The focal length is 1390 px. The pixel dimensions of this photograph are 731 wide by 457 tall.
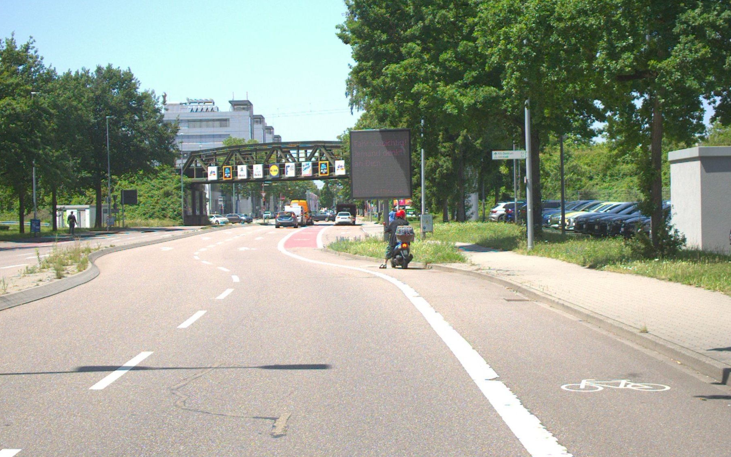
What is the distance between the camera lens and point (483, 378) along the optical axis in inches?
495

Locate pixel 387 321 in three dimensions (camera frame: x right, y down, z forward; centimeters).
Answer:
(30, 125, 1897)

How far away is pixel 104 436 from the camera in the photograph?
9.32 m

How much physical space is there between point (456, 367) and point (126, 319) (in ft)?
23.8

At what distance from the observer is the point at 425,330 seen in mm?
17517

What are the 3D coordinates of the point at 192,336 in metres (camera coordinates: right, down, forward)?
(-2.07, 1.28, 16.62)

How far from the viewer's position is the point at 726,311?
59.4ft

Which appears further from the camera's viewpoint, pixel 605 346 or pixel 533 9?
pixel 533 9

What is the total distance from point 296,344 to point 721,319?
5304mm

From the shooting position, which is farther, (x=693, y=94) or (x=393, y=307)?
(x=693, y=94)

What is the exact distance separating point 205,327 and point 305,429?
333 inches

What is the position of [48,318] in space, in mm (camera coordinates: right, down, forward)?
(-4459, 1260, 19571)

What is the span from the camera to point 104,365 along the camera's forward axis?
44.4 ft

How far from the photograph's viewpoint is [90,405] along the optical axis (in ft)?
35.1

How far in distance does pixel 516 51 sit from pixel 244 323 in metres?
13.2

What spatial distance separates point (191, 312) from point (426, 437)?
11.4 meters

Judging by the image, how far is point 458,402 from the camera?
11047mm

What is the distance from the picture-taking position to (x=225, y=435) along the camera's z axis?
940 centimetres

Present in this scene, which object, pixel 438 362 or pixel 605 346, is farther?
pixel 605 346

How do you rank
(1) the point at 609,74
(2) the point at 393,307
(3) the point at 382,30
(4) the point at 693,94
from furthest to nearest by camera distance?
(3) the point at 382,30 → (1) the point at 609,74 → (4) the point at 693,94 → (2) the point at 393,307

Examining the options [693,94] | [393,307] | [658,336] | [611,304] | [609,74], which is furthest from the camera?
[609,74]

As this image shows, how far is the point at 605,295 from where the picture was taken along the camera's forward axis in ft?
73.2

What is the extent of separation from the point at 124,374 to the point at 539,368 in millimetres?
3901
